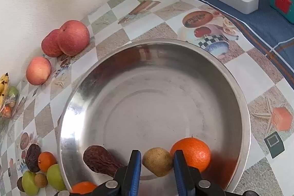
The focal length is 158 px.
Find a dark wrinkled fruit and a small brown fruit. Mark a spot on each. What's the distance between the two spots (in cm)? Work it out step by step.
Dark wrinkled fruit: pixel (101, 160), depth: about 16.9 cm
Small brown fruit: pixel (157, 161), depth: about 12.3 cm
Gap across the image: about 6.6 cm
Depth gap = 16.9 - 12.3 = 4.6 cm
Total distance = sqrt(gap across the image^2 + depth gap^2) = sqrt(6.6^2 + 4.6^2) = 8.0 cm
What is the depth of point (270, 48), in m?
0.167
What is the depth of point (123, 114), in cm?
21.1
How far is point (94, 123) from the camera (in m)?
0.220
